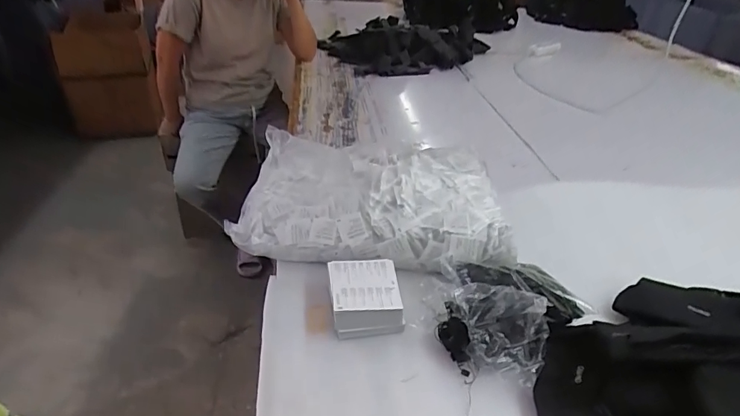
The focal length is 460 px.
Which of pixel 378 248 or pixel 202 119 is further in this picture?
pixel 202 119

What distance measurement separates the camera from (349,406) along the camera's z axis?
52.5 centimetres

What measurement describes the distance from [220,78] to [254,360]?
92.7cm

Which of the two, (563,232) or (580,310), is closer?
(580,310)

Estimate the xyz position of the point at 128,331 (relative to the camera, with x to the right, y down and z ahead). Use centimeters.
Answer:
(-88.7, 45.3, 168.9)

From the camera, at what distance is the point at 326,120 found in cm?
125.3

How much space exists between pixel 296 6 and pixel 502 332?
3.959 feet

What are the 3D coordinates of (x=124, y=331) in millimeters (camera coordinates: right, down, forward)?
(-906, 457, 1695)

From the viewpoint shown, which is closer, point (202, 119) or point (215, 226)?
point (202, 119)

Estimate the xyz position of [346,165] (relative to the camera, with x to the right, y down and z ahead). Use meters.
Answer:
(-0.040, -0.072, 0.778)

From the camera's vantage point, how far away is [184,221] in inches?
74.28

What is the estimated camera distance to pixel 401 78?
5.204 feet

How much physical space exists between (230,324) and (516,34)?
2.007m

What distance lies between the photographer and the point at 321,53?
5.781 feet

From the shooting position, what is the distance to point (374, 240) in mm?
686

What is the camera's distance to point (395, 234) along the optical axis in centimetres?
68.4

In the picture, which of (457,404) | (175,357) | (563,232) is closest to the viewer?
(457,404)

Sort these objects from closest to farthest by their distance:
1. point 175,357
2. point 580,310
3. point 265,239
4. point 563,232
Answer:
point 580,310, point 265,239, point 563,232, point 175,357

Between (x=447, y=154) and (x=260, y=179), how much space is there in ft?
1.179

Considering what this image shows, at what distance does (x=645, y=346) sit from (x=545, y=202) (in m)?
0.508

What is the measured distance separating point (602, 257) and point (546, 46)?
1305 mm

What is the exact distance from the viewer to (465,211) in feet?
2.385

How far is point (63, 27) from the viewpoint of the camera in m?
2.340
